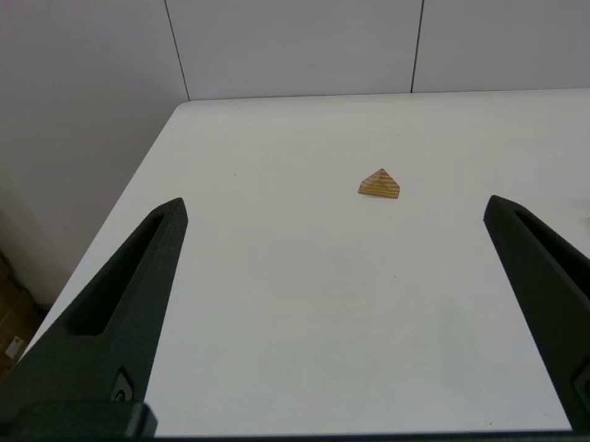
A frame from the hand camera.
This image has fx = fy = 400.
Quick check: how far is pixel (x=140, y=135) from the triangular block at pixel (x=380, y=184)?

516 millimetres

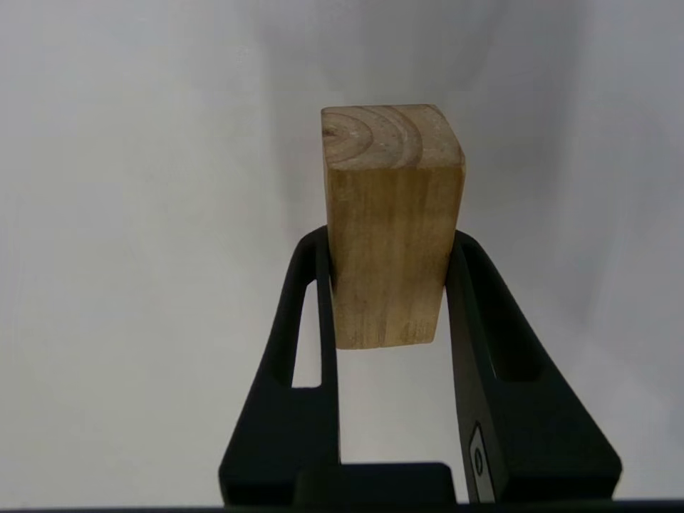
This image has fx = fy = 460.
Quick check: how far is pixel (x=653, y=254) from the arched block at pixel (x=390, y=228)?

120 millimetres

